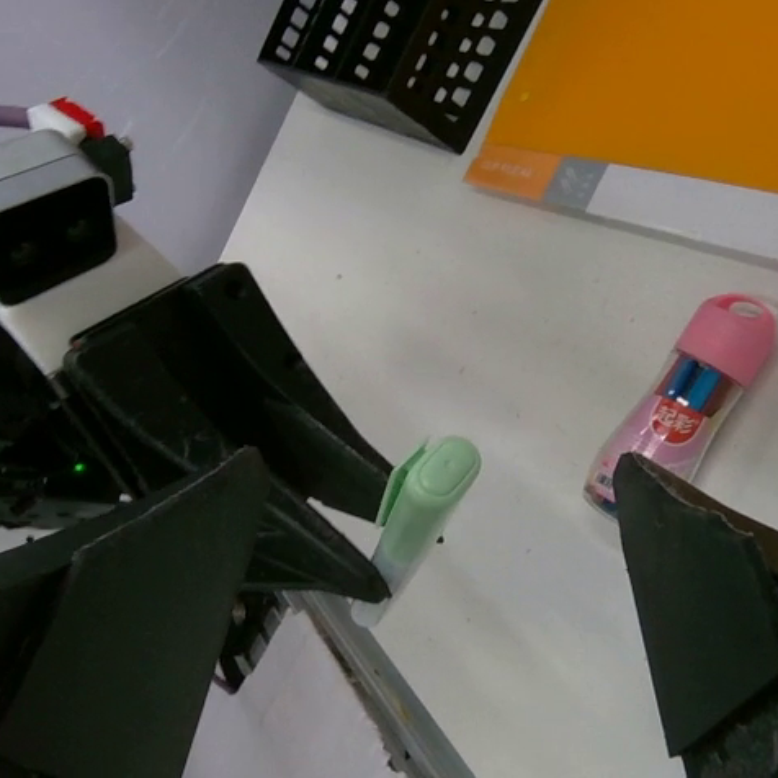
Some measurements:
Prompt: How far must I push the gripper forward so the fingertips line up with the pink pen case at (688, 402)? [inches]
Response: 4.7in

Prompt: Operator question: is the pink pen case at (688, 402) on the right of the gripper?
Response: Yes

